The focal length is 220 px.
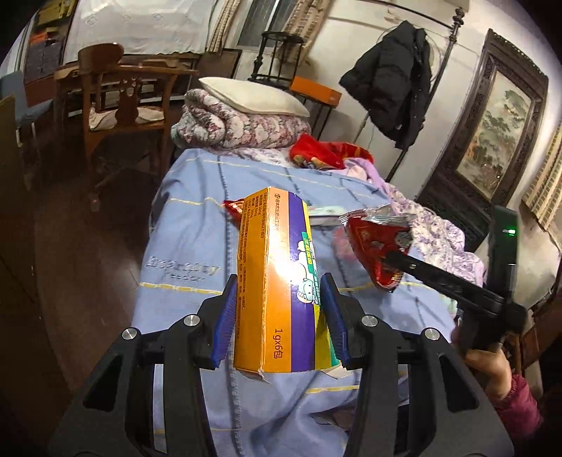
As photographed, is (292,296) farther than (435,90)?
No

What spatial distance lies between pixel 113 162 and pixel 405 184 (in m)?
2.01

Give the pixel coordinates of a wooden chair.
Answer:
(119,94)

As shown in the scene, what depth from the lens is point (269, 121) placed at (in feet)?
3.52

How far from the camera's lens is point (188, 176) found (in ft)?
1.21

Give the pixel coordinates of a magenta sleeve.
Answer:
(520, 409)

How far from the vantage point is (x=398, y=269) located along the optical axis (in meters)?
0.21

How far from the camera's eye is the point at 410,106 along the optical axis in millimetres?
902

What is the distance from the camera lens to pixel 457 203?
1.07 meters

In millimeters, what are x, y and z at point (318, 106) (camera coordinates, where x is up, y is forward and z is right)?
(988, 1600, 300)

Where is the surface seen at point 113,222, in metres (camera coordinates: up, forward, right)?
(0.012, 0.802, -0.800)

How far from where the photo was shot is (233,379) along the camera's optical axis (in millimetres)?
155

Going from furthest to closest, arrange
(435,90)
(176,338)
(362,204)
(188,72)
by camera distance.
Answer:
(435,90) > (188,72) > (362,204) > (176,338)

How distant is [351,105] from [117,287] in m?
1.88

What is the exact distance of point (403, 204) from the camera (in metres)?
1.07

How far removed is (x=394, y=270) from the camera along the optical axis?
0.23m

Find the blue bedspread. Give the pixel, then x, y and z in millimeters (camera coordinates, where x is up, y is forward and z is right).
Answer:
(189,246), at (-27, 257, -117)

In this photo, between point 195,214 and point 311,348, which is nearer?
point 311,348

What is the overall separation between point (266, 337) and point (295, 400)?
0.13m

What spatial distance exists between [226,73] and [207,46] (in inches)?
25.33

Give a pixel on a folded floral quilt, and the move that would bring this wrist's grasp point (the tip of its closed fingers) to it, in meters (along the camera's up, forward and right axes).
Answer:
[239,127], offset (0.481, 0.775, -0.196)
